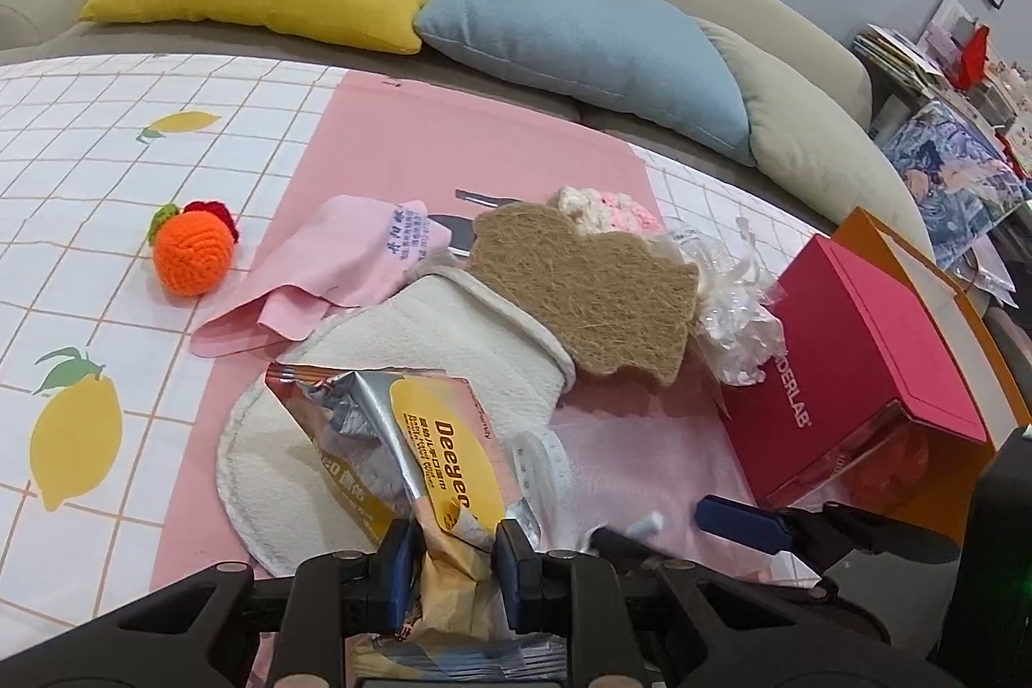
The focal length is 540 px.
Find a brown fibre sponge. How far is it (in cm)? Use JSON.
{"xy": [586, 285], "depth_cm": 24.4}
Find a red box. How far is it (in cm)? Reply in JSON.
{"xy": [852, 356], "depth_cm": 19.9}
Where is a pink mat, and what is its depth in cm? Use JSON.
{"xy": [458, 141], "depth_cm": 38.9}
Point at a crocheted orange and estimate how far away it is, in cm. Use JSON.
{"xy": [193, 257], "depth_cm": 22.0}
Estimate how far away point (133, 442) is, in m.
0.195
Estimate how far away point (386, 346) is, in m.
0.235
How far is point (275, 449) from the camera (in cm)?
20.7
